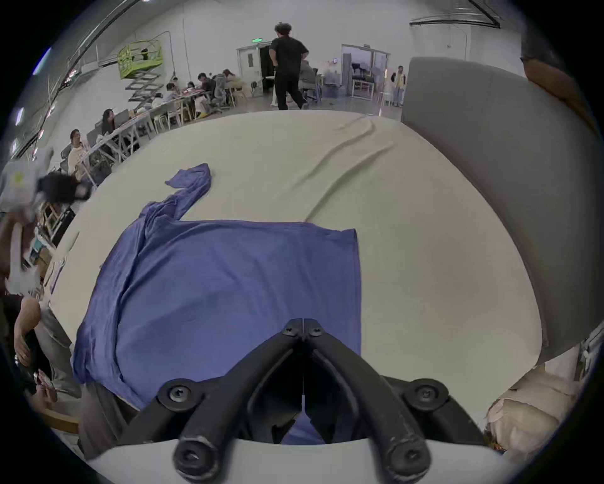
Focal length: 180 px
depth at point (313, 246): 28.5 centimetres
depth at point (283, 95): 271.7 centimetres
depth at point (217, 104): 325.2 centimetres
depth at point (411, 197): 37.8 centimetres
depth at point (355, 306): 22.7 centimetres
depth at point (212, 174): 45.3 centimetres
